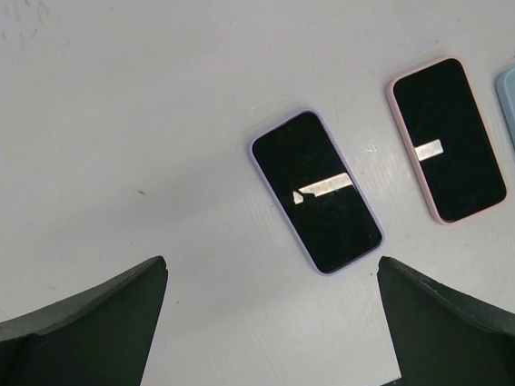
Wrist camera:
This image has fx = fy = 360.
Question: Which side of the image centre is crowded by the pink-rimmed phone at pixel <446, 138>, right or left?
Answer: right

Question: If a divider were set up midway between the pink-rimmed phone at pixel <446, 138> and the lavender-rimmed phone at pixel <316, 191>, which compartment would the pink-rimmed phone at pixel <446, 138> end up in, from the camera's view: right or left?
Answer: right

